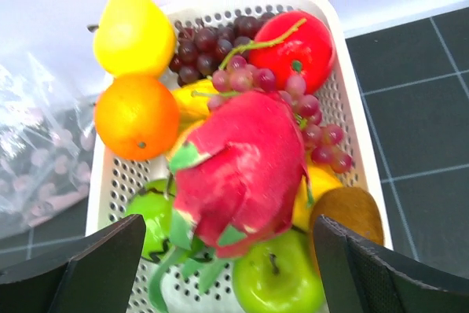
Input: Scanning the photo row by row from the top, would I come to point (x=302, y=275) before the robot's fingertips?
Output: No.
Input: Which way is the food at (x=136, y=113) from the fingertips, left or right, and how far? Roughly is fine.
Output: Measured left/right from the fingertips, the food at (x=136, y=113) sits 3 in to the left.
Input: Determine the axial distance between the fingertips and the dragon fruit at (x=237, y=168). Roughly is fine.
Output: The forward distance from the fingertips along the gripper's pointing direction to the dragon fruit at (x=237, y=168) is 2 in.
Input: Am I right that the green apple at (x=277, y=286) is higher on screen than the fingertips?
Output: No.
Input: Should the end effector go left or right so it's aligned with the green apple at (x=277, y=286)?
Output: Horizontally, the green apple at (x=277, y=286) is offset from the gripper to the right.
